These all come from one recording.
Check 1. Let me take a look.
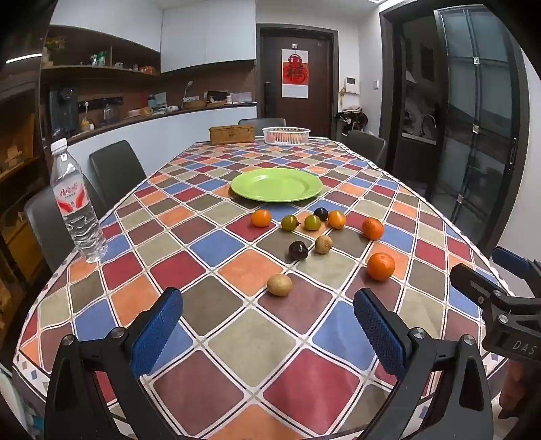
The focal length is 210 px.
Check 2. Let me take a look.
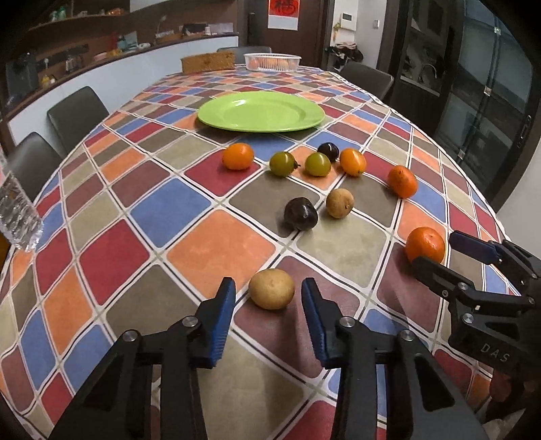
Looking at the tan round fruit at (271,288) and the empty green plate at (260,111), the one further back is the empty green plate.
